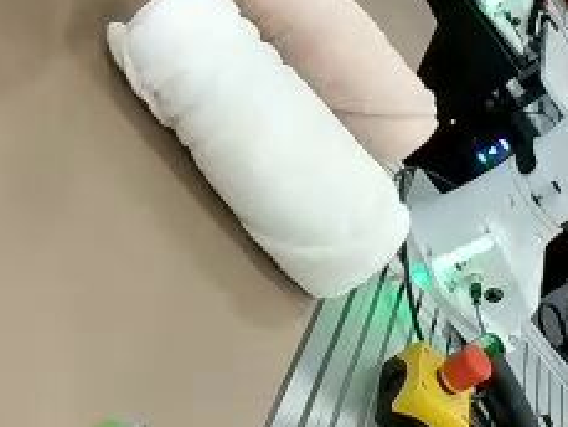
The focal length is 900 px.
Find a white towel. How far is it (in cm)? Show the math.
Position in the image: (301, 184)
Edges: (145, 8), (377, 270)
Span in the image = sqrt((377 - 145)^2 + (270 - 8)^2) = 350 px
Actual span ≈ 20.2 cm
Depth = focal length * actual span / span in the image = 900 * 20.2 / 350 = 51.9 cm
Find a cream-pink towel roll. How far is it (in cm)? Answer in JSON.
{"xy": [301, 11], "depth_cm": 66.1}
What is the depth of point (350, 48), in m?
0.669
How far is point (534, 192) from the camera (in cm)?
102.7
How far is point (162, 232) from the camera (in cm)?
47.5
